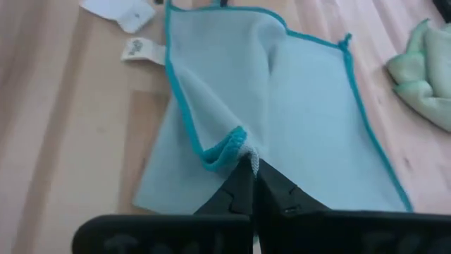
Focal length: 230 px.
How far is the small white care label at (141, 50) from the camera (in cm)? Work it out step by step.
Actual span ≈ 3.0 cm
Endpoints: (125, 48), (165, 53)
Span in the image = √((165 − 125)² + (53 − 48)²) = 40 px
Distance from the camera = focal length × actual span / span in the image = 230 × 3.0 / 40 = 17.2 cm
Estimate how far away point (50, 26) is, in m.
0.16
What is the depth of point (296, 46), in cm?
25.2
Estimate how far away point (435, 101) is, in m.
0.27
